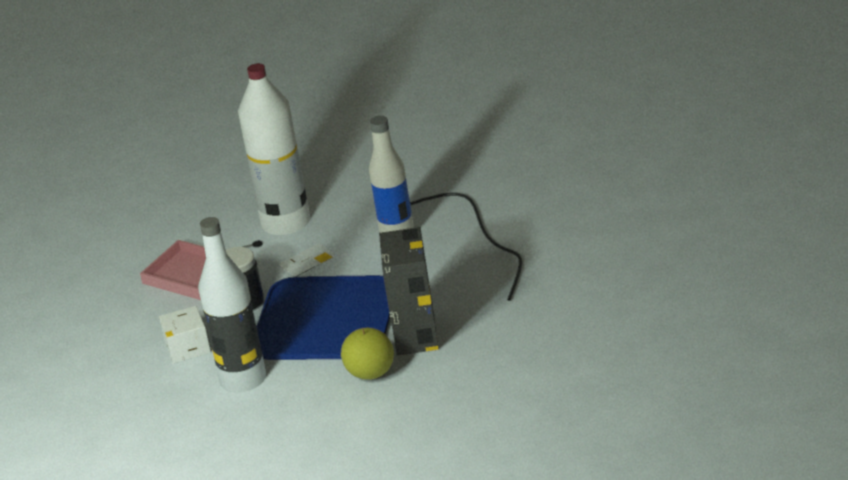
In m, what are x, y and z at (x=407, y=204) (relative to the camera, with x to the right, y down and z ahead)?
(-0.028, -0.060, 4.035)

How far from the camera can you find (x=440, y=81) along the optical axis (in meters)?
4.497

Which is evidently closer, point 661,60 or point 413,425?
point 413,425

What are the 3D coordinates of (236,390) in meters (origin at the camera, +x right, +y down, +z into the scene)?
(-0.297, 0.239, 3.770)

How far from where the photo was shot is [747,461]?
347.5cm

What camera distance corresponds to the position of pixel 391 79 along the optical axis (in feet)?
14.851

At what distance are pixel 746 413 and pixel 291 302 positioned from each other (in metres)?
0.818

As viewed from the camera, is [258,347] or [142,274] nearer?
[258,347]

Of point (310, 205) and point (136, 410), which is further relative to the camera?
point (310, 205)

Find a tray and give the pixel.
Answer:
(319, 315)

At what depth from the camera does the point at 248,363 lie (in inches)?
147.47

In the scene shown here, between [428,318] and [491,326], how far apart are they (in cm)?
12.4

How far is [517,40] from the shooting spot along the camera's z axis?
4.588 m

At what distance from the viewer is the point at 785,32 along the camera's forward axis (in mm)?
4483

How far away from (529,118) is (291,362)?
78.5 centimetres

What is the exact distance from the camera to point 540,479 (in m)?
3.501

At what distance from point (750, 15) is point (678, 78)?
0.845 feet

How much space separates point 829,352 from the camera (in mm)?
3662
